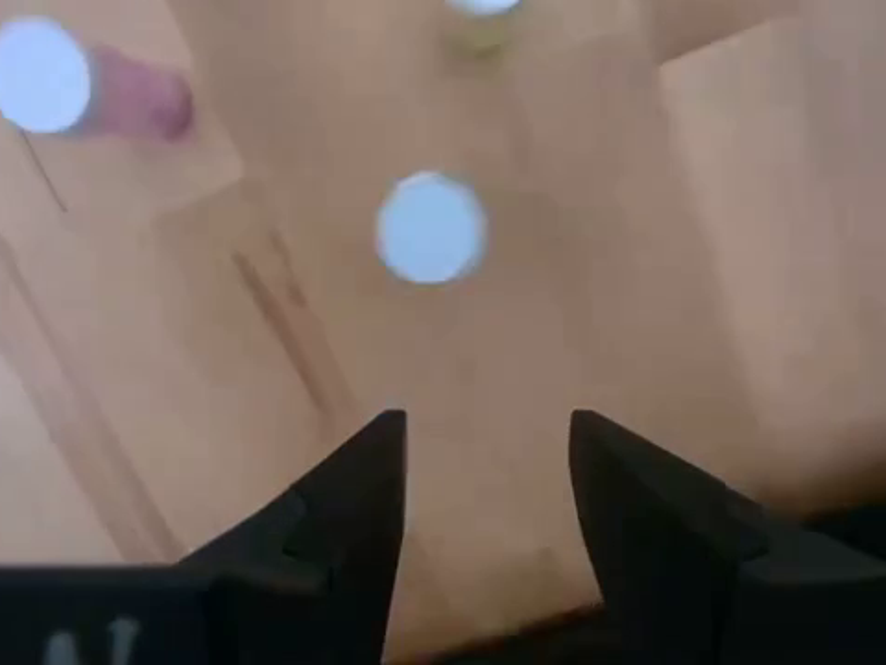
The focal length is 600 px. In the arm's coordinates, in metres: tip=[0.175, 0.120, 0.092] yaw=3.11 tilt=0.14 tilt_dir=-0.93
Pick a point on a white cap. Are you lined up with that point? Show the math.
White cap: at (35, 71)
Spot straight below the gripper: (499, 310)
Error right in the image ≈ -0.110 m
Error up in the image ≈ 0.070 m
Image right, in the arm's axes = (cos(yaw), sin(yaw)) = (cos(3.11), sin(3.11)) = (-1.000, 0.032)
Image up, in the arm's axes = (-sin(yaw), cos(yaw)) = (-0.032, -1.000)
Move = error right × image right + error up × image up = -0.110 × (-1.000, 0.032) + 0.070 × (-0.032, -1.000) = (0.108, -0.074) m
New position = tip + move = (0.175, 0.120) + (0.108, -0.074) = (0.283, 0.046) m
Distance to move = √(0.108² + (-0.074)²) = 0.131 m
Lined up (within 0.02 m)? 0.131 ≥ 0.02, so no
